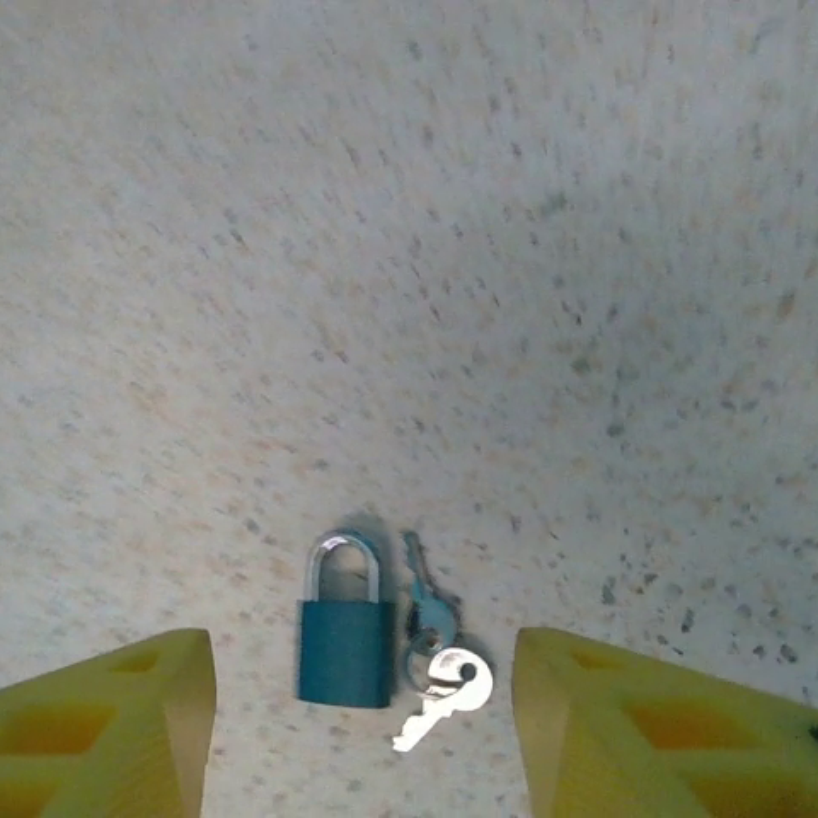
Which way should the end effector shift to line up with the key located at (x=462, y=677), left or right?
right
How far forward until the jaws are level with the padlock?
about 2.1 inches
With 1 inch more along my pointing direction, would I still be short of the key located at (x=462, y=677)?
yes
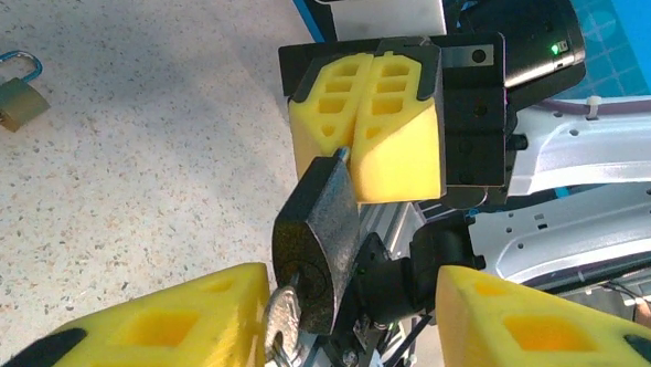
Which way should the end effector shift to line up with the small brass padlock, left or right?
left
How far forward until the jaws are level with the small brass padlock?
about 5.9 inches
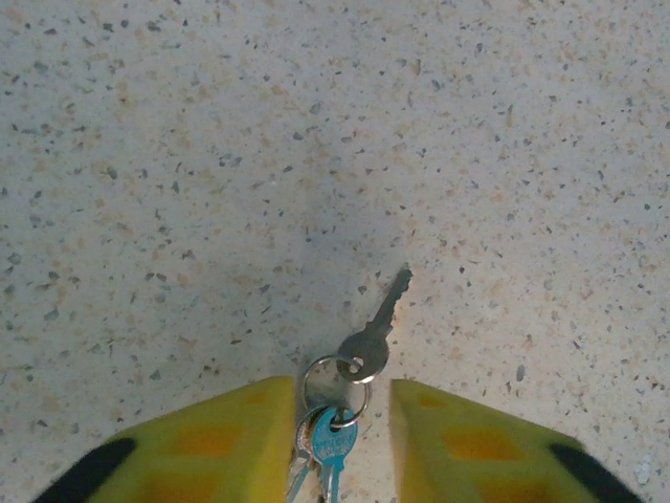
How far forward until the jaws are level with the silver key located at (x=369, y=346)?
about 1.1 inches
